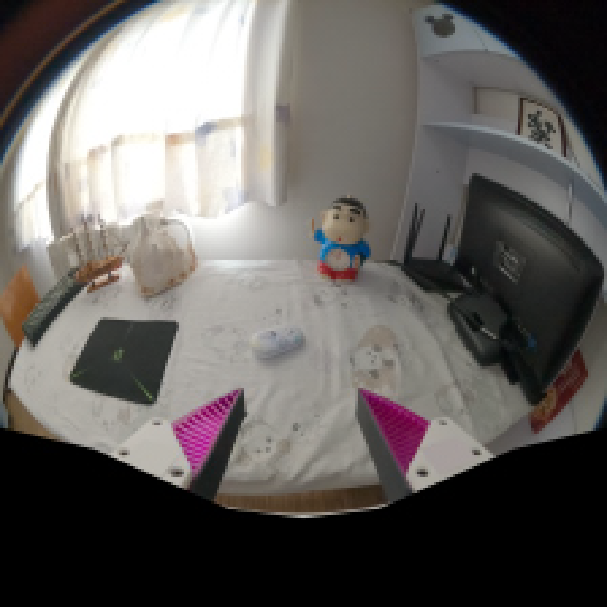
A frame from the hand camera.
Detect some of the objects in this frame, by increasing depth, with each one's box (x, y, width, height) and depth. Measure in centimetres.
black mouse pad: [70, 320, 109, 84], 35.9 cm
cartoon boy figurine: [312, 198, 59, 84], 53.8 cm

